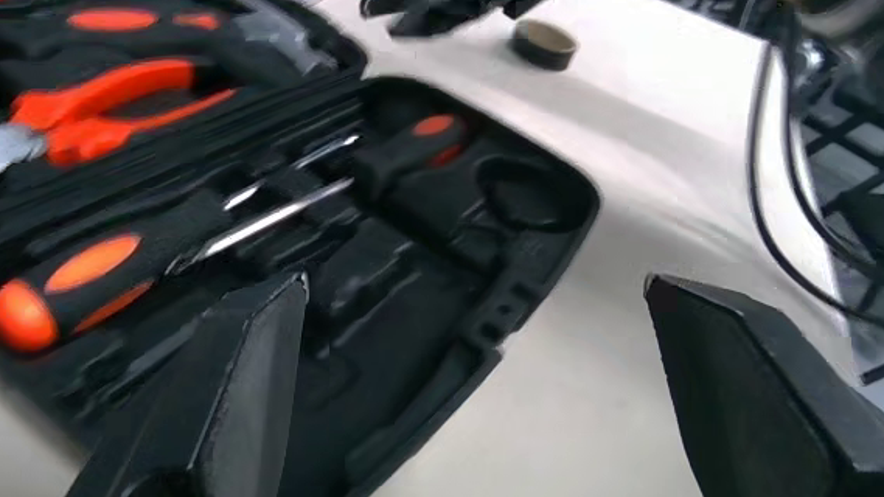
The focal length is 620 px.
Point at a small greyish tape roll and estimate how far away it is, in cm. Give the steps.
Position in the image: (542, 44)
Opposite edges: (513, 33), (572, 56)
Size in the image = √((572 − 513)² + (56 − 33)²) = 63 px
Physical size ≈ 4.6 cm
Distance from the camera = focal length × physical size ÷ size in the image = 620 × 4.6 ÷ 63 = 45.3 cm
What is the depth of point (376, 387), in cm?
19.0
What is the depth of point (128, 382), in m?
0.163
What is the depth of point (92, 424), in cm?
15.2
